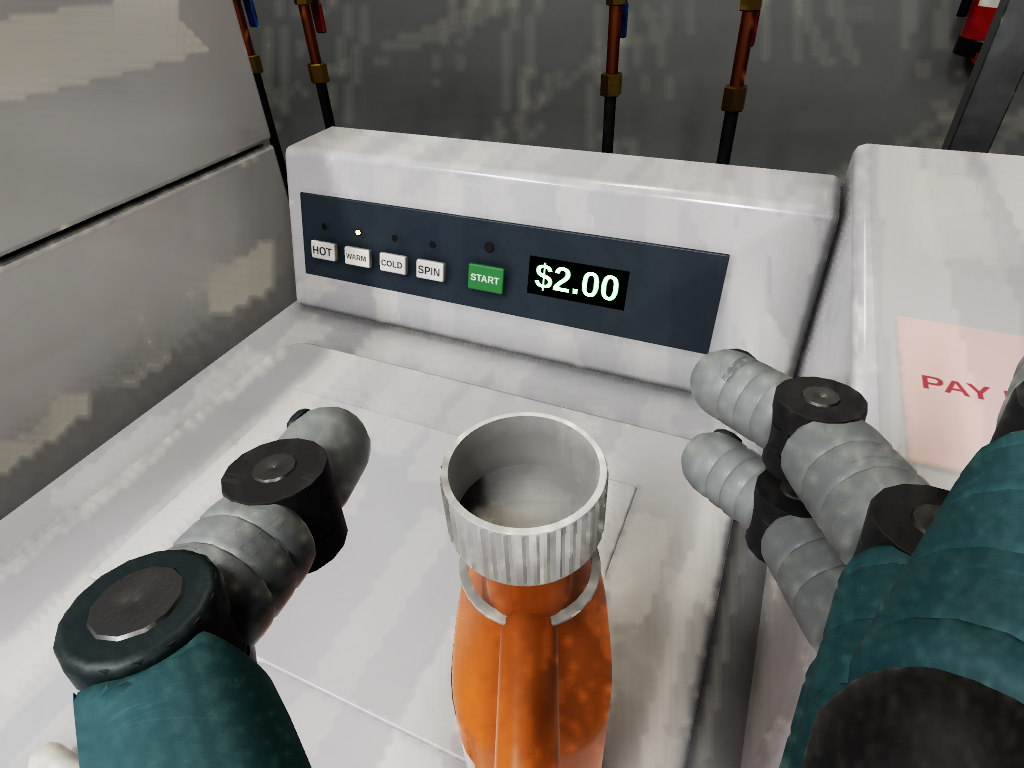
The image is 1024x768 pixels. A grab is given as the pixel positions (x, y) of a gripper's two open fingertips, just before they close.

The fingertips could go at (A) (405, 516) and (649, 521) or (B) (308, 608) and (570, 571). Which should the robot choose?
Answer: A

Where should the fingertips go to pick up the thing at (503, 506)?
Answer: [[415, 537], [635, 530]]

